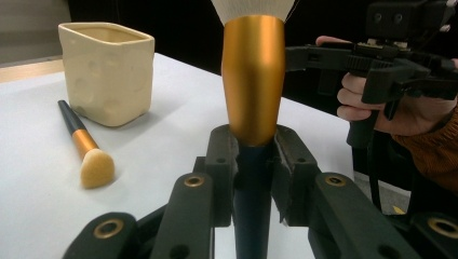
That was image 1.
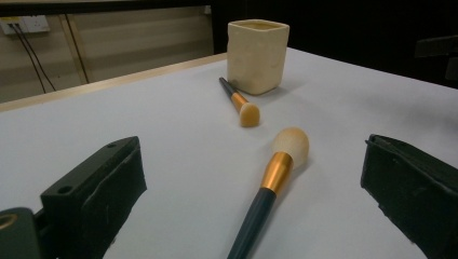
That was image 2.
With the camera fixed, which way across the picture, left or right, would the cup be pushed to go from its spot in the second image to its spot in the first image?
left
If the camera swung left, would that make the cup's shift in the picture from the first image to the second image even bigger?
yes
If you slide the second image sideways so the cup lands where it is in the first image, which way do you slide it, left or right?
left
